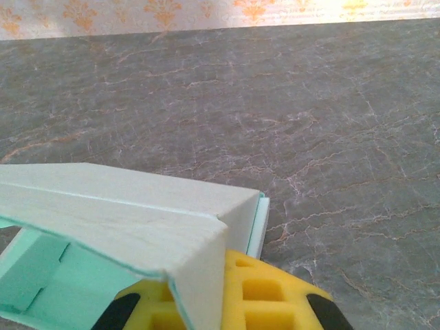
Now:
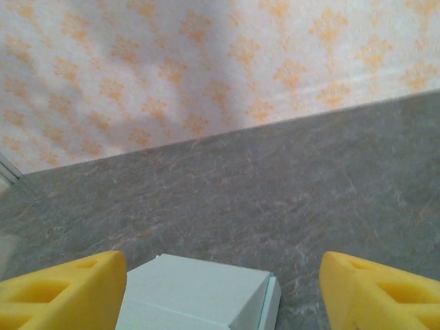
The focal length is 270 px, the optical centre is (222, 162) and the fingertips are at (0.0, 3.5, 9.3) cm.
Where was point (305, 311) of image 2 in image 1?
[295, 268]
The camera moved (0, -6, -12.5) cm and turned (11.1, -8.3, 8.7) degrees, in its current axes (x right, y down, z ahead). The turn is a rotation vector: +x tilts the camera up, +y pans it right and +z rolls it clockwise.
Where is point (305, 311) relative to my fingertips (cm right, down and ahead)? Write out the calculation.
Same point in image 1: (295, 268)
Lens distortion: small
Without the rotation = (295, 268) rotated by (-11.1, 8.3, -8.7) degrees = (372, 325)
Disparity in x = 372 - 305 = 67 px
Pixels from centre = 372 - 222 = 150 px
Depth = (focal length × move right - pixels from centre × move ahead) / disparity = (270 × 0 - 150 × (-12.5)) / 67 = (0 - (-1875)) / 67 = 1875 / 67 = 28.0 cm
Right of the camera = (x - centre x) × depth / focal length = (305 - 222) × 28.0 / 270 = 8.6 cm
Down from the camera = (y - centre y) × depth / focal length = (311 - 162) × 28.0 / 270 = 15.5 cm
Offset = (right, down, depth) - fingertips = (8.6, 15.5, 28.0) - (0.0, 3.5, 9.3) = (8.6, 12.0, 18.7) cm
If I closed now, would that point be between the fingertips? no
